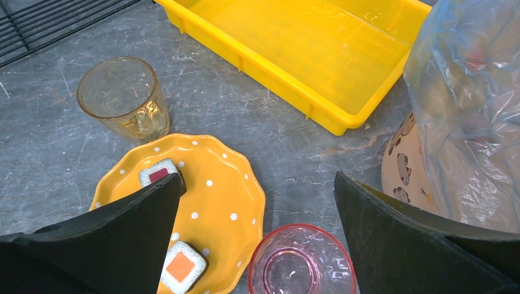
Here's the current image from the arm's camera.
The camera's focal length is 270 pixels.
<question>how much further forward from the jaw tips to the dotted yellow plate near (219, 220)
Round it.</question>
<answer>4 centimetres</answer>
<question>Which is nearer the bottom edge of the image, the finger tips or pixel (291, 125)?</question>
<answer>The finger tips</answer>
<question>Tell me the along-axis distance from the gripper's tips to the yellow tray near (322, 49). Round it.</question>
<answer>31 centimetres</answer>
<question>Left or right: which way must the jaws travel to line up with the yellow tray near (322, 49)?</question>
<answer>Right</answer>
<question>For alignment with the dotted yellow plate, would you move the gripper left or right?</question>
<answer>Left</answer>
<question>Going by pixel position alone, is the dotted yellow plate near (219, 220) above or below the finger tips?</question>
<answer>Below</answer>
